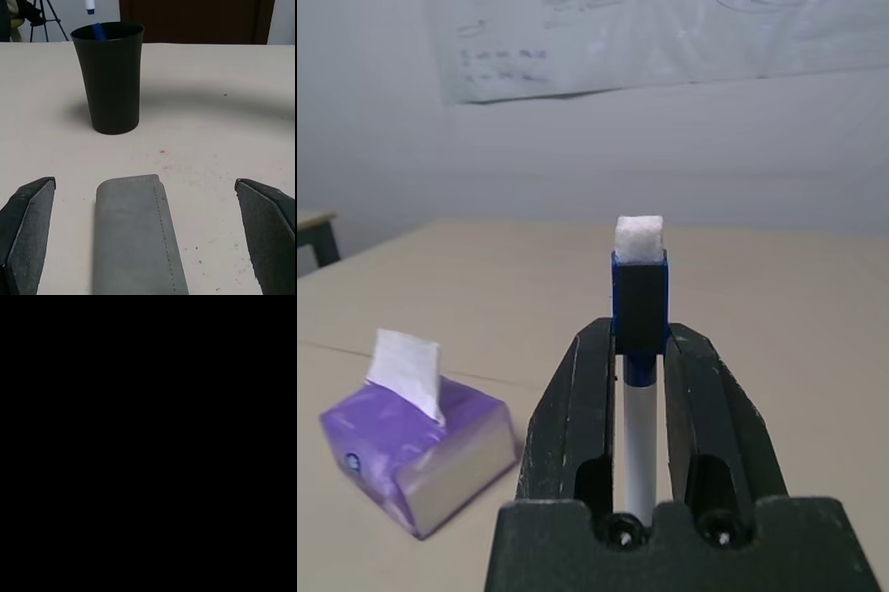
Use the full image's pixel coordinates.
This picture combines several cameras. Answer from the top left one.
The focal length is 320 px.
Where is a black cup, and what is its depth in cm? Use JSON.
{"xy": [109, 75], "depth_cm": 33.5}
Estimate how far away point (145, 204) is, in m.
0.240
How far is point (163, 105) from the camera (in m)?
0.438
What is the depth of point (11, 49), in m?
0.754
